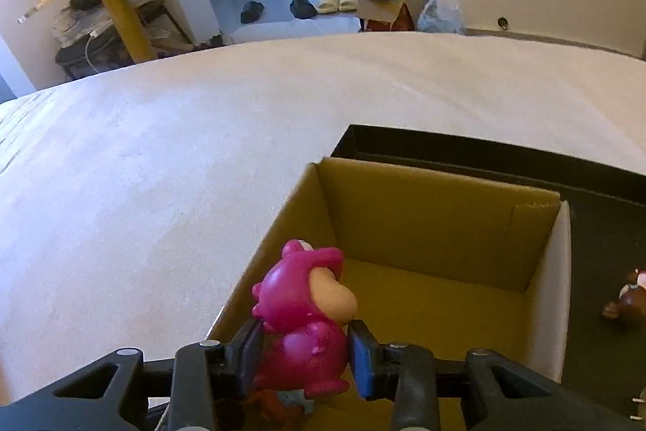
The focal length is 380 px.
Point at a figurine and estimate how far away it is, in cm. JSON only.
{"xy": [303, 305], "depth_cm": 12.6}
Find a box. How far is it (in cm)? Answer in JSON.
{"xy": [456, 264], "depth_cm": 23.9}
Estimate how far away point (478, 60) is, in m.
0.417
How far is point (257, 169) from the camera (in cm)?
38.4
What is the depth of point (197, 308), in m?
0.295
